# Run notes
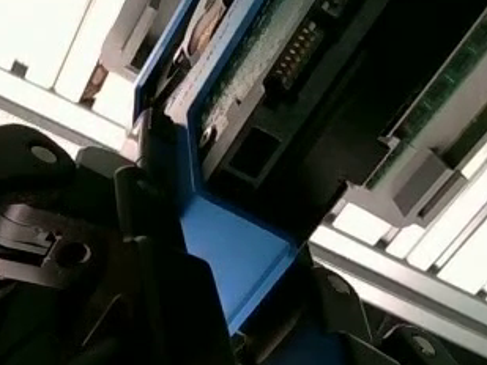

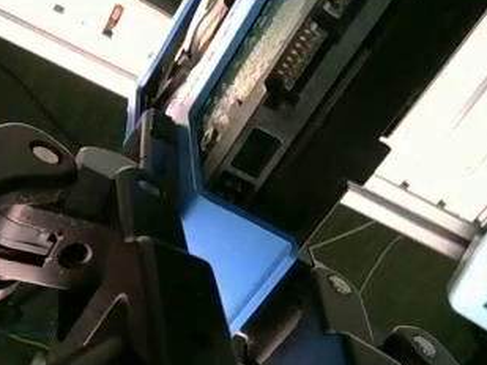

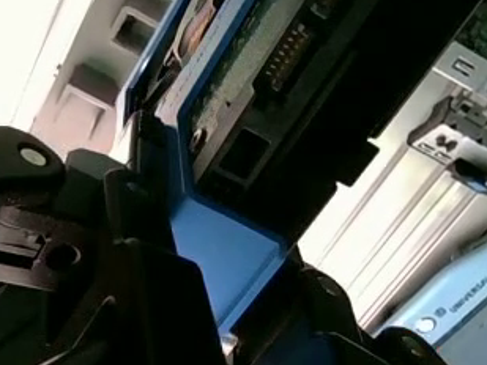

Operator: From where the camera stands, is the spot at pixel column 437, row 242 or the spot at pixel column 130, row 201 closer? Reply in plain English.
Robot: Of the spot at pixel column 130, row 201 and the spot at pixel column 437, row 242, the one nearer the lens is the spot at pixel column 130, row 201.
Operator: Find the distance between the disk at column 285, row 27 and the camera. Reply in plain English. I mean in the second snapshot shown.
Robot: The depth of the disk at column 285, row 27 is 0.129 m.
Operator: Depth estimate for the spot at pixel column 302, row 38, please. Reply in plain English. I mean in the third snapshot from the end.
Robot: Seen from the camera, the spot at pixel column 302, row 38 lies at a depth of 0.115 m.
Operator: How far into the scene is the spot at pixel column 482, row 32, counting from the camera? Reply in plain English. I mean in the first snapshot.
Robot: The depth of the spot at pixel column 482, row 32 is 0.319 m.
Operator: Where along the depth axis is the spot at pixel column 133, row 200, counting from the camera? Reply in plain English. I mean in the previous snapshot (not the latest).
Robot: As far as I can tell, the spot at pixel column 133, row 200 is 0.109 m from the camera.
